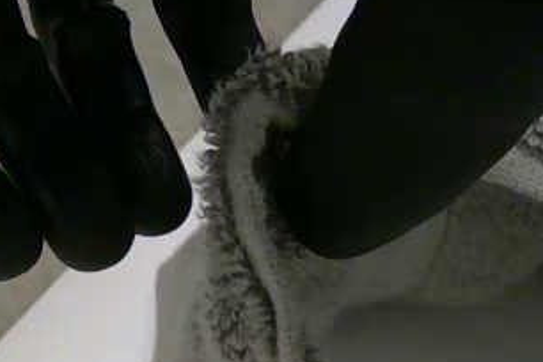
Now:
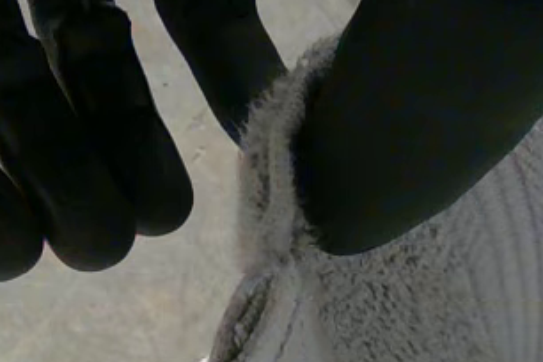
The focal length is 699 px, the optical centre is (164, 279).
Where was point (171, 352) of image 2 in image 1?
[3, 298]
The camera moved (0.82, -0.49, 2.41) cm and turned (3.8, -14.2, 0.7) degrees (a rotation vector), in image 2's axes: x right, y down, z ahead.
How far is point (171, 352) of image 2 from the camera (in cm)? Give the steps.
Match in image 1: (3, 298)
Lens distortion: small
With the camera's turn undone = (3, 298) rotated by (-3.8, 14.2, -0.7) degrees = (179, 345)
Parallax in x = 179 − 171 = 8 px, too small to triangulate
Depth ≈ 59.3 cm
